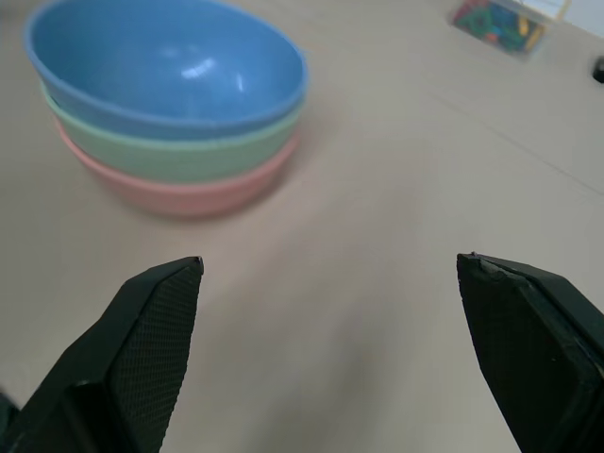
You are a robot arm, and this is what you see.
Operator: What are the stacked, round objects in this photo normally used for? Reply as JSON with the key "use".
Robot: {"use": "holding or serving food"}
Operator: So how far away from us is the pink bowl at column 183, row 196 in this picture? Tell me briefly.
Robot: About 196 millimetres from the camera.
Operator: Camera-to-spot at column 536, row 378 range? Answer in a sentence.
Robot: Its depth is about 66 millimetres.
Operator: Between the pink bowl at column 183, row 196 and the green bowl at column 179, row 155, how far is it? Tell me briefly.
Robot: Around 30 millimetres.
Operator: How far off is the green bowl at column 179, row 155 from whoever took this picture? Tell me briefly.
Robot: About 171 millimetres.
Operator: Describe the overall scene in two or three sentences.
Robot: A stack of three bowls, blue on top, green in the middle and pink at the bottom, sits on a pale tabletop at the upper left. Two black gripper fingers reach in from the lower left and right, with empty table between them. Near the top right there is a small clear container holding colorful items, and a small dark object sits at the right edge.
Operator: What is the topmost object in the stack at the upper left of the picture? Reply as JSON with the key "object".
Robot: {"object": "blue bowl"}
